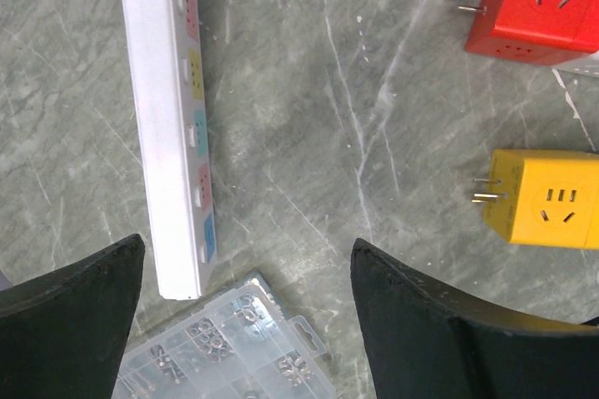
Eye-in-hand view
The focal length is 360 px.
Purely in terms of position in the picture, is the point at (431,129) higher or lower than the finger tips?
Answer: higher
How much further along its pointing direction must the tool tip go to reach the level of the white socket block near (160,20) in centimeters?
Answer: 13.2
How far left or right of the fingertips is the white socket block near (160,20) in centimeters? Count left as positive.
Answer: +5.4
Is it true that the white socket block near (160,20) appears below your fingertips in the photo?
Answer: no
